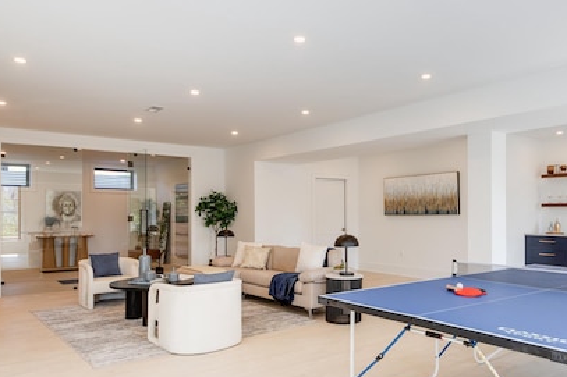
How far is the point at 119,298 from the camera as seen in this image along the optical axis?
24.4ft

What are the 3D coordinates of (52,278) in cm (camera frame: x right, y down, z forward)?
(-466, 187, 1011)

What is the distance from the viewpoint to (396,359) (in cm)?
397

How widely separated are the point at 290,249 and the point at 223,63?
10.8 ft

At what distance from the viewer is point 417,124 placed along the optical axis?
19.9 feet

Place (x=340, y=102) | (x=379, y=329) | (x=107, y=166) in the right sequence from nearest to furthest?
(x=379, y=329), (x=340, y=102), (x=107, y=166)

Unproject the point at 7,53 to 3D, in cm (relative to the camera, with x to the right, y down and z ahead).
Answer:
(-247, -121, 466)

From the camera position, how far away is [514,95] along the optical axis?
4.93 meters

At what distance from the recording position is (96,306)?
6.89 metres

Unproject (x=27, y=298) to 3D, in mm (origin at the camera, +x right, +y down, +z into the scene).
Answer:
(-3968, 1744, 7798)

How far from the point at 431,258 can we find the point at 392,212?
1.36 metres

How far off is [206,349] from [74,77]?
10.4ft

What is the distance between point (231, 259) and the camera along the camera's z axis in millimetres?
7944

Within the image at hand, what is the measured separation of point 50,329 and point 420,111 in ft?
17.0

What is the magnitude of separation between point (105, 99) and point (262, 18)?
10.9 ft

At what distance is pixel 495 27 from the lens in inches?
142

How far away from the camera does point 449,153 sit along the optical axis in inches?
340

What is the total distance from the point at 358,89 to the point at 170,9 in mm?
2601

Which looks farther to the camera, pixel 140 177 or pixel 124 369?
pixel 140 177

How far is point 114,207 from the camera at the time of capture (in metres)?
12.5

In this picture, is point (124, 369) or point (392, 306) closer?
point (392, 306)

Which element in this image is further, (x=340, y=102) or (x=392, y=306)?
(x=340, y=102)

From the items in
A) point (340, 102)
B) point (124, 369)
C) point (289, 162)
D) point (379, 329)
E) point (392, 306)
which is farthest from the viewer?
point (289, 162)
